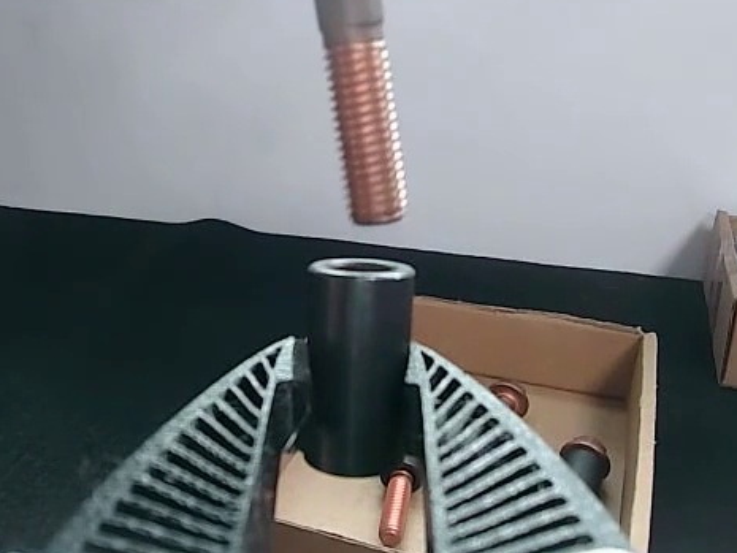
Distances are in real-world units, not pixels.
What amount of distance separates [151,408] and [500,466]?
0.293 m

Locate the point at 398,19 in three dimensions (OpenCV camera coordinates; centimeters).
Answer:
(1.8, -15.8, 43.6)

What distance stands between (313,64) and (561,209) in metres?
0.187

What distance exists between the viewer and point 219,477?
9.5 cm

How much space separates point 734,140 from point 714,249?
6.3 centimetres

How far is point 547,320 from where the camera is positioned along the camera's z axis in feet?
1.143

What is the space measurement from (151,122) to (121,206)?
8.0 cm

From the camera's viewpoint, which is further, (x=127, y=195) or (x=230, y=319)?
(x=127, y=195)

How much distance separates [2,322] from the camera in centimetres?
44.0

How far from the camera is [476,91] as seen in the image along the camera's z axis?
0.440 meters

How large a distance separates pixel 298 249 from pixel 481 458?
416 mm

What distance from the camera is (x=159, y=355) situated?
0.400m

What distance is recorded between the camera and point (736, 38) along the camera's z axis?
380 mm

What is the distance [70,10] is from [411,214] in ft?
0.920

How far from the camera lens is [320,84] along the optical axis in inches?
18.49

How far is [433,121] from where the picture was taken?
0.457 m

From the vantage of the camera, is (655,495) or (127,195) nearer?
(655,495)

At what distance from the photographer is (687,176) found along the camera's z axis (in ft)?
1.383

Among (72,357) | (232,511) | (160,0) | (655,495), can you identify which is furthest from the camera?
(160,0)

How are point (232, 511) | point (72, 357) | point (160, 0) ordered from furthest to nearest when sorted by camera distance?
point (160, 0), point (72, 357), point (232, 511)

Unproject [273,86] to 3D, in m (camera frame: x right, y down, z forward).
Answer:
(-0.064, -0.129, 0.481)

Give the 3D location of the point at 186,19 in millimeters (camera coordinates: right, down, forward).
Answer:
(-123, -173, 479)

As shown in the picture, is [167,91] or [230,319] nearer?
[230,319]
